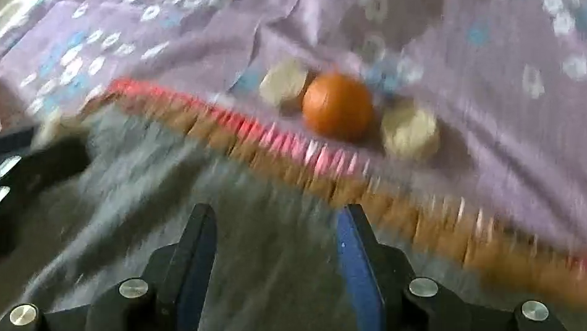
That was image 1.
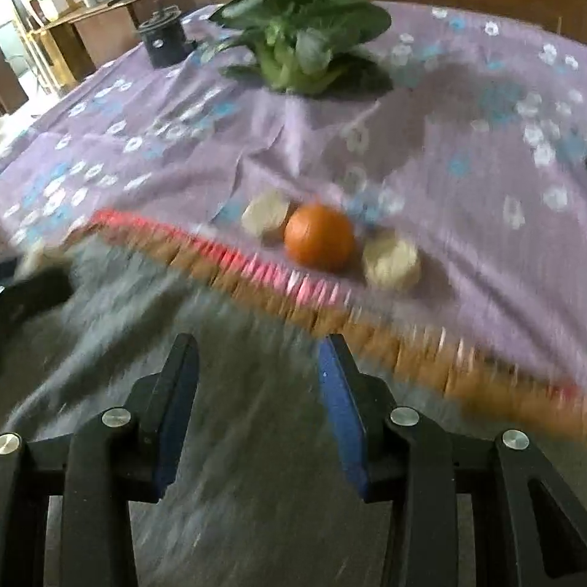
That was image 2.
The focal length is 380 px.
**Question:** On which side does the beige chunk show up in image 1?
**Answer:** Right

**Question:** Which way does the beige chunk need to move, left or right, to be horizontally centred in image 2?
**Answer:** Left

